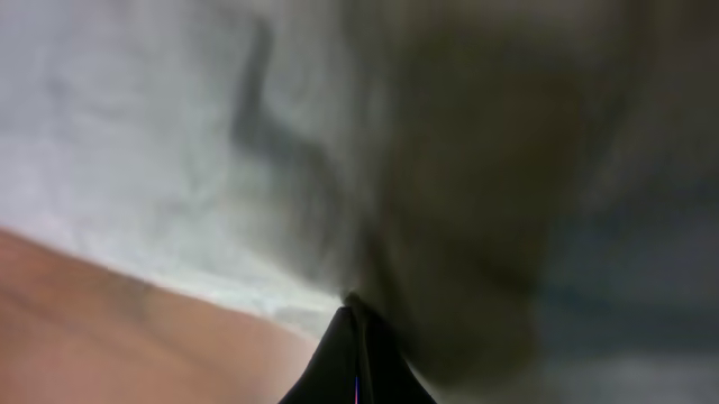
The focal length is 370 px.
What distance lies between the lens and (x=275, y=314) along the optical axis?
0.118m

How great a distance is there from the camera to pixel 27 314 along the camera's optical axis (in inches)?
6.25

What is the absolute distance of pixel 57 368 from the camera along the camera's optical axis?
17.5 cm

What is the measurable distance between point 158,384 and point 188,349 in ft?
0.116

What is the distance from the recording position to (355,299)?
97mm

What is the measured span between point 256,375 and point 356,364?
8.1 centimetres

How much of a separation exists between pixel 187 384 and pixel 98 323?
4.4 cm

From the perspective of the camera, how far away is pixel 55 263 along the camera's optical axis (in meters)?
0.136

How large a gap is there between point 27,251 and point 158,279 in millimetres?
58

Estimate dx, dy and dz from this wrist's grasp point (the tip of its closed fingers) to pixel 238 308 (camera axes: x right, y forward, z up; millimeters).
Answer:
(-39, 27, -1)

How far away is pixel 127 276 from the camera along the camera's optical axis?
12.9 centimetres

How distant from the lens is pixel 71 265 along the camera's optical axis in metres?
0.134

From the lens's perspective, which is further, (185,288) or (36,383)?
(36,383)

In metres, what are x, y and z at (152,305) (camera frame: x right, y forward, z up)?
(-0.075, 0.134, -0.039)

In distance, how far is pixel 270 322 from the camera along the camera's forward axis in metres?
0.122

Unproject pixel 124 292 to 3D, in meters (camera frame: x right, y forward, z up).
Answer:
(-0.086, 0.134, -0.034)

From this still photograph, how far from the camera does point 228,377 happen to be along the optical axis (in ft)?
0.465

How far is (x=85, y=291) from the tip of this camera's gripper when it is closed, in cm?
11.4

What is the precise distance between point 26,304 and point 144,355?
0.188 feet

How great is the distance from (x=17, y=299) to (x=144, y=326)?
64 millimetres

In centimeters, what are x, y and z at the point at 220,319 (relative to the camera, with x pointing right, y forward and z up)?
(-4.8, 12.7, -4.2)

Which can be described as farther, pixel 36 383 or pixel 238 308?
pixel 36 383
